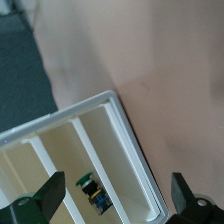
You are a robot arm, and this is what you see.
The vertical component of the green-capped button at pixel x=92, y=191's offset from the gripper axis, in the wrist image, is 10.9 centimeters down.
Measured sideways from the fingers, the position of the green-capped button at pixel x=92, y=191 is 6.4 centimeters to the left.
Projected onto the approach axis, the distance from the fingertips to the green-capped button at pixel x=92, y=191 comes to 18.5 centimeters.
